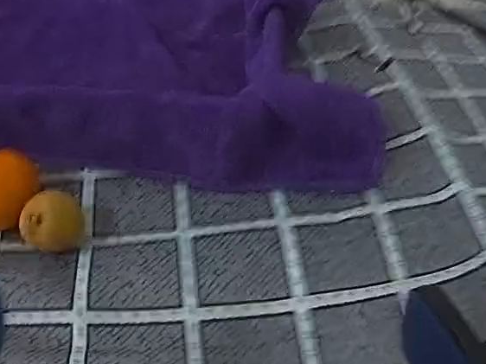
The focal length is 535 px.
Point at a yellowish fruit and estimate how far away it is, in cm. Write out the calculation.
Pixel: (51, 219)
Edge pixels: (51, 189), (51, 252)
Size in the image = 252 - 189 = 63 px
True size ≈ 2.6 cm
Distance = focal length × true size / size in the image = 535 × 2.6 / 63 = 22.1 cm
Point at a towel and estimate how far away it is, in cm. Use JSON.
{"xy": [71, 55], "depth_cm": 31.4}
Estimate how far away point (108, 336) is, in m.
0.19
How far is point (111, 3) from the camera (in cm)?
36.0
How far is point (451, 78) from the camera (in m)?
0.30
